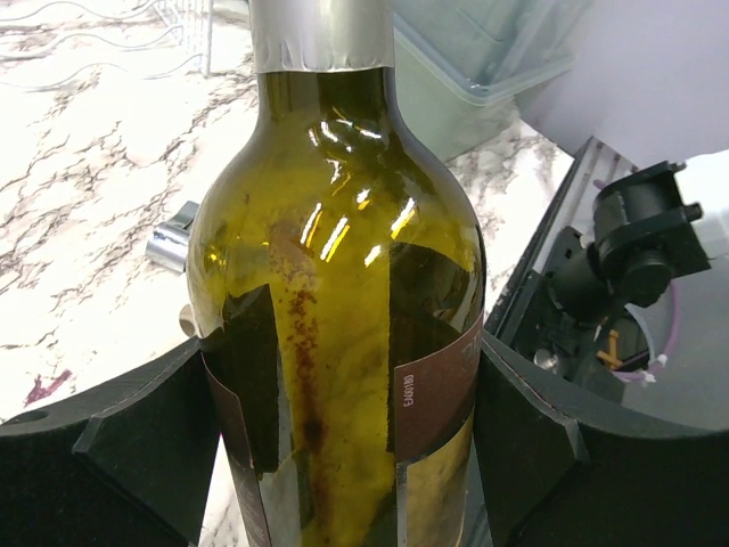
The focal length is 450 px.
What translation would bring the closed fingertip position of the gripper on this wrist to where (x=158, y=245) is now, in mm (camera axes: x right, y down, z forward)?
(-138, -42, 159)

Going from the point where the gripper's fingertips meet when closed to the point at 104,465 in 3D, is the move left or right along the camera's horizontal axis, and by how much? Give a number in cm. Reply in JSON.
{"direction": "left", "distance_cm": 3.8}

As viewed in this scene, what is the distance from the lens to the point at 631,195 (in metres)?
0.343

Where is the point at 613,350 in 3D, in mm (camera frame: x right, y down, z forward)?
(242, 70, 438)

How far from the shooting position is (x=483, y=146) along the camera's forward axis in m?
0.540

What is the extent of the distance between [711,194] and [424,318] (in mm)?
318

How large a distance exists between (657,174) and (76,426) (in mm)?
388

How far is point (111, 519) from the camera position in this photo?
0.076 meters

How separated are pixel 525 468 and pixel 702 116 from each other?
64.0 cm

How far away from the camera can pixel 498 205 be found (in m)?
0.493

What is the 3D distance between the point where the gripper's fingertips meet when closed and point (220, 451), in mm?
175

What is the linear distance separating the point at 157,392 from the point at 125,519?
0.077 feet

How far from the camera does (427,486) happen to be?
0.354 ft

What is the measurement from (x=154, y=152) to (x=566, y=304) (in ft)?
1.281

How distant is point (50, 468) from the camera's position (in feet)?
0.202

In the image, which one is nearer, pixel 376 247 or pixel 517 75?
pixel 376 247

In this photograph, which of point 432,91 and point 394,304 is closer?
point 394,304

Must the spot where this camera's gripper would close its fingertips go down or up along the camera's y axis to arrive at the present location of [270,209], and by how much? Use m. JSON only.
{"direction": "up", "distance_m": 0.032}

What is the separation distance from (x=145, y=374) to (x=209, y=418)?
1.14 inches

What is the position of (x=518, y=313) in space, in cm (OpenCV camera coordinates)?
(14.0, 3.3, 41.6)

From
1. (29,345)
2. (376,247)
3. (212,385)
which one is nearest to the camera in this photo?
(376,247)

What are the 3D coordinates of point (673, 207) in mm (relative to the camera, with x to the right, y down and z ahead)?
(218, -51, 315)

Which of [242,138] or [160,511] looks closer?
[160,511]

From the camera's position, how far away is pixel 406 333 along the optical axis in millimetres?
88

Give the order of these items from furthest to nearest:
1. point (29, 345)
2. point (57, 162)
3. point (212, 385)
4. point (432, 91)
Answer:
point (432, 91)
point (57, 162)
point (29, 345)
point (212, 385)

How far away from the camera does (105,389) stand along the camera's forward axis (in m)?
0.091

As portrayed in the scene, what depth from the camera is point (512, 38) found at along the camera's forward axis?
0.352 meters
